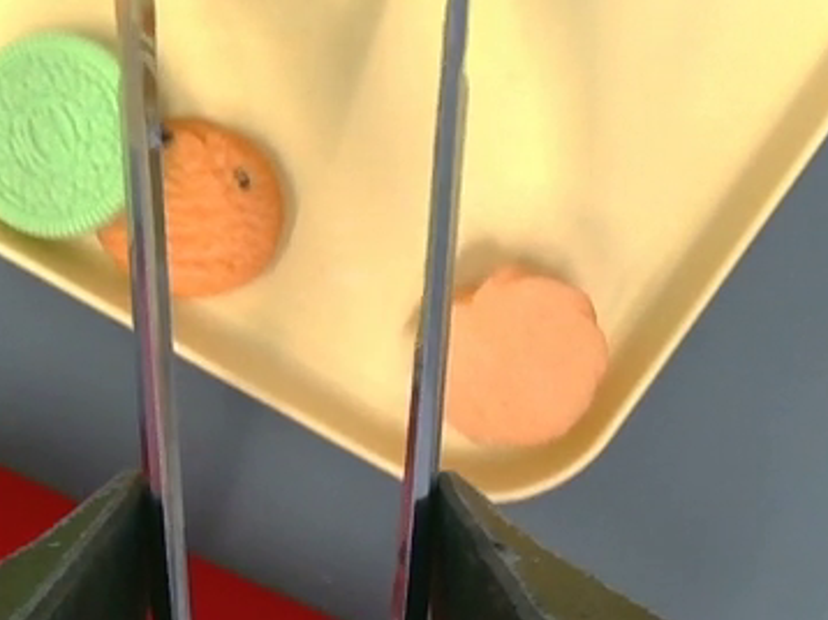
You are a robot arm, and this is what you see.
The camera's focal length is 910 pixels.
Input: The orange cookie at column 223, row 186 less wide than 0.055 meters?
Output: yep
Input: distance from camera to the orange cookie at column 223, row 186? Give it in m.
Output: 0.204 meters
